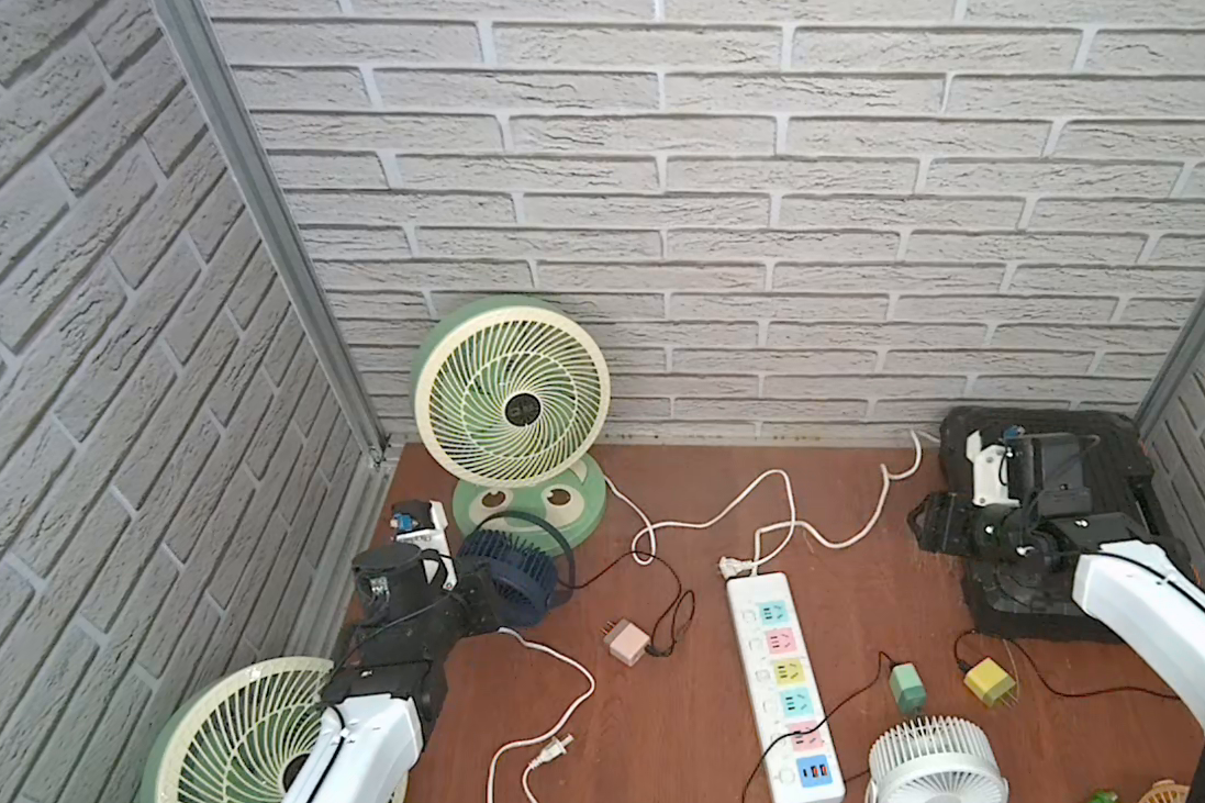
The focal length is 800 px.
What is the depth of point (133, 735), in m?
0.768
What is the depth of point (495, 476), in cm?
98.5
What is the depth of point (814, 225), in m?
0.987
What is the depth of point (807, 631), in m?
1.016
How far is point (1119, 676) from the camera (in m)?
0.986
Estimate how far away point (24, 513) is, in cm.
63.7
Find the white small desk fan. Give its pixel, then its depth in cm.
(933, 778), 77.2 cm
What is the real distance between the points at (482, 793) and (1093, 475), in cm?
88.8
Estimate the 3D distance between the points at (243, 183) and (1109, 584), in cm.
99.2
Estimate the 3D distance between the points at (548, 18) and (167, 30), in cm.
37.5
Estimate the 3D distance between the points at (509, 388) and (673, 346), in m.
0.294
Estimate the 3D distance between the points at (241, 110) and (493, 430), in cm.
43.1
